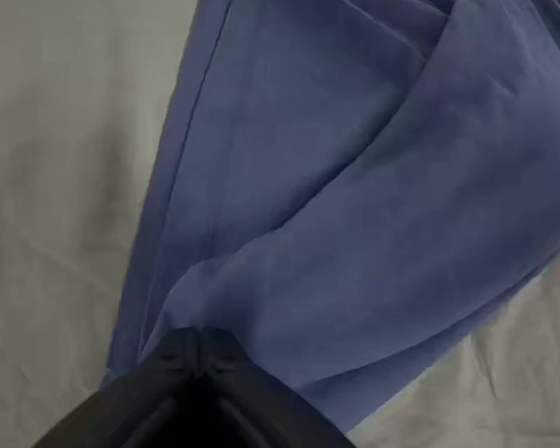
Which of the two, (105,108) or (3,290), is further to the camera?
(105,108)

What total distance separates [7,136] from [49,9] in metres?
0.078

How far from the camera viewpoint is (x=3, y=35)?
14.5 centimetres

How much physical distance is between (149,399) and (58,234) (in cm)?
8.3

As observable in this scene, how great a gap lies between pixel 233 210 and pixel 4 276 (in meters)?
0.094

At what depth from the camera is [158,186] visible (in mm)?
156

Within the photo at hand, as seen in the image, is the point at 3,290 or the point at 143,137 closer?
the point at 3,290

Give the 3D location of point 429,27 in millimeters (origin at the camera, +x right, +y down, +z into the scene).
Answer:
(120, -143, 272)

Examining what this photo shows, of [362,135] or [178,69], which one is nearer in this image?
[178,69]

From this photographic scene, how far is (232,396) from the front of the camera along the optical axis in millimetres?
83

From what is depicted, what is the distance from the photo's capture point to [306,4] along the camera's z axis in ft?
0.728

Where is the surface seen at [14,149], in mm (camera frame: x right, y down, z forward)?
(-105, -28, 133)

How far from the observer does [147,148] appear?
157mm

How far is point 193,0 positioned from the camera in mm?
193

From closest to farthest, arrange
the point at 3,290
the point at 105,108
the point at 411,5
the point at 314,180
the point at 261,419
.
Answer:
the point at 261,419
the point at 3,290
the point at 105,108
the point at 314,180
the point at 411,5

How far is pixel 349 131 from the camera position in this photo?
203 mm

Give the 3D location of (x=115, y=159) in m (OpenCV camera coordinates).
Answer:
(-0.065, -0.025, 0.150)

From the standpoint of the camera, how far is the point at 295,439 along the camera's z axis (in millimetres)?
70

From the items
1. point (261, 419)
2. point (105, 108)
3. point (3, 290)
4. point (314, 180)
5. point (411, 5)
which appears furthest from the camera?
point (411, 5)

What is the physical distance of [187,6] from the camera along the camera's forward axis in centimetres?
19.0

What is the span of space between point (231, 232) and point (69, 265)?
6.6cm

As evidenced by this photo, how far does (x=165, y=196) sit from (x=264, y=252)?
0.149ft

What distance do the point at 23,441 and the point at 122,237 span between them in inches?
3.35
